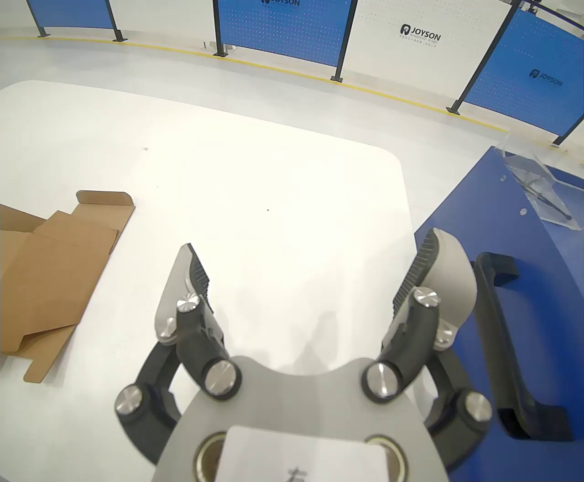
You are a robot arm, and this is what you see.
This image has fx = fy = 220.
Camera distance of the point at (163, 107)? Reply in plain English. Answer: The camera is 46.5cm from the point at (163, 107).
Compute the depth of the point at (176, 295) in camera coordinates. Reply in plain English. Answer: Depth: 8.8cm.
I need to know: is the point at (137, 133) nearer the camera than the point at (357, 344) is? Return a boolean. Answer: False
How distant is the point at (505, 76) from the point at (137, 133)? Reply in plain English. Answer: It comes to 334.3cm.
